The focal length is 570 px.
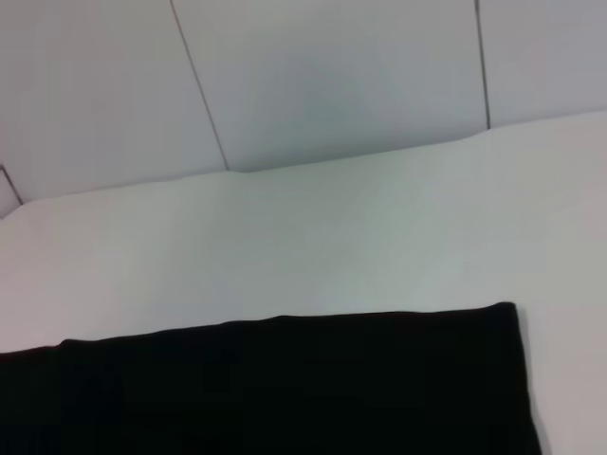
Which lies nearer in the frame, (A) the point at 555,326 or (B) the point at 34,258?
(A) the point at 555,326

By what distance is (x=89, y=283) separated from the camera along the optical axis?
684 millimetres

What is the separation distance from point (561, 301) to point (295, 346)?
0.21 metres

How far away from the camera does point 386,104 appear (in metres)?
0.79

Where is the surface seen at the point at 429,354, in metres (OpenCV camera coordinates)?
(0.090, 0.094, 0.434)

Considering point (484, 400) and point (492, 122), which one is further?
point (492, 122)

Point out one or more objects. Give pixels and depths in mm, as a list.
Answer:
- pale panelled wall (332, 77): 785 mm

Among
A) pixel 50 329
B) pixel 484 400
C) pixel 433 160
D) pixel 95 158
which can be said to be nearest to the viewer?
pixel 484 400

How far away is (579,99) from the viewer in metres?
0.74

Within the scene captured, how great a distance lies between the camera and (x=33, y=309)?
661 millimetres

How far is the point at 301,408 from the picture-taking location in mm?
416

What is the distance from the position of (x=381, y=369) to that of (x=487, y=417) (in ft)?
0.28

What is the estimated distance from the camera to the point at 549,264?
497mm

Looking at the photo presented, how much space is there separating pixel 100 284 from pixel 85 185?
1.163 feet

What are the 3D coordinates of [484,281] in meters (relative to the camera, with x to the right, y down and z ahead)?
(0.151, 0.045, 0.499)

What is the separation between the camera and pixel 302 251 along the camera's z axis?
0.62 m

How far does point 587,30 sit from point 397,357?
495mm

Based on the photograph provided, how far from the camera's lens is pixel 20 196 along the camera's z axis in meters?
1.01
